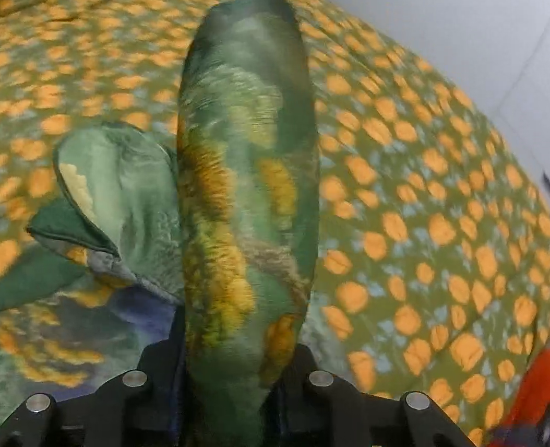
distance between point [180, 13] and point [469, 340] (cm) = 84.1
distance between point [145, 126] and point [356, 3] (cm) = 161.4
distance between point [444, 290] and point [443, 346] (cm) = 7.4
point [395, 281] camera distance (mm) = 361
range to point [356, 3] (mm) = 1443
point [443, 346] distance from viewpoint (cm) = 33.2
